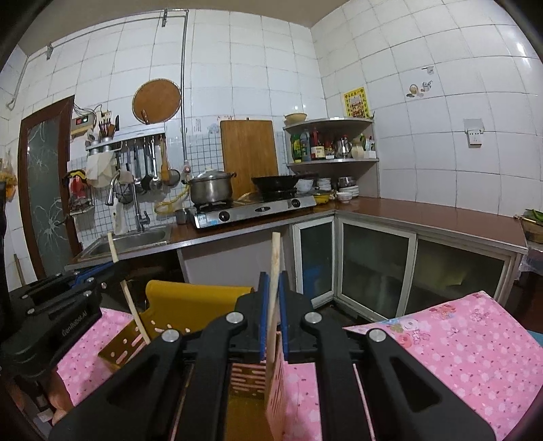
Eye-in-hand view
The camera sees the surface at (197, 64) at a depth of 119.9 cm.
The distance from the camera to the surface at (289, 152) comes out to 168.4 cm.
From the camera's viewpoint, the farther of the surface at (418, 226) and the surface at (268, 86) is the surface at (268, 86).
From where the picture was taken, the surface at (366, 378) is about 5.3 cm away.
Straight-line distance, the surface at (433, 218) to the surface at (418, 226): 16.7 cm.
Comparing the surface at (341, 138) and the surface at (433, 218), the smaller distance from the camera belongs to the surface at (433, 218).
